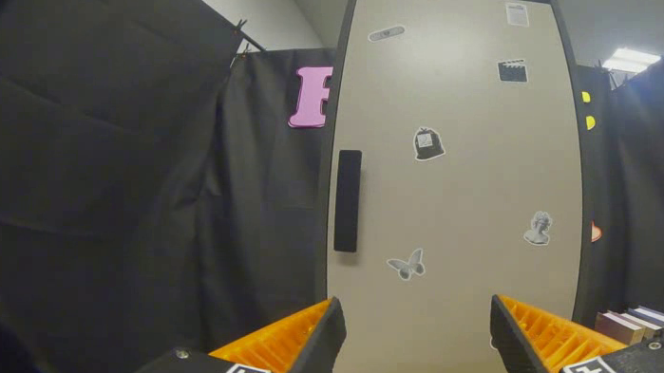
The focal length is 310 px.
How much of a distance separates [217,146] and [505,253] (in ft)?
3.615

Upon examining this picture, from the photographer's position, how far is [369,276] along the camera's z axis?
1.263 ft

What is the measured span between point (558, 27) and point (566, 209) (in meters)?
0.344

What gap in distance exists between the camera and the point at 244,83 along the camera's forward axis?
128.9 centimetres

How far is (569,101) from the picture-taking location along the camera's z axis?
32.7 cm

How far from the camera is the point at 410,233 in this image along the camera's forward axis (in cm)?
37.6

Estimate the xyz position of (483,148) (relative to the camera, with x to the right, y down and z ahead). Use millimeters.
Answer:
(191, -56, 360)

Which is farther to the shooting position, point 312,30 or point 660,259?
point 312,30

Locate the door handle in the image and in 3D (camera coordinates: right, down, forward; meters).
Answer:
[347, 200], at (0.018, 0.020, 0.385)

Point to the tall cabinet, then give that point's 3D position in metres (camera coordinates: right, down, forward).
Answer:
[460,196], at (0.158, 0.016, 0.363)

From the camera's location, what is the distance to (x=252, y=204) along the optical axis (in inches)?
43.87

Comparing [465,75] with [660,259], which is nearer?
[465,75]

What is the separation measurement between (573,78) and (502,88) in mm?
121

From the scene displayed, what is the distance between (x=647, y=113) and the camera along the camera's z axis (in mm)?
693

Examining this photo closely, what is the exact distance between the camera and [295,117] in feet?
4.101

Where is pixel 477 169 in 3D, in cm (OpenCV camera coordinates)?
(18.1, -2.4, 36.0)

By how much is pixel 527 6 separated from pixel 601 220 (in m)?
1.077

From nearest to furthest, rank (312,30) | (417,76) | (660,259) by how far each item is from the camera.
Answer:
(417,76) < (660,259) < (312,30)

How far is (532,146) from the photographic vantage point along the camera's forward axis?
0.340 m
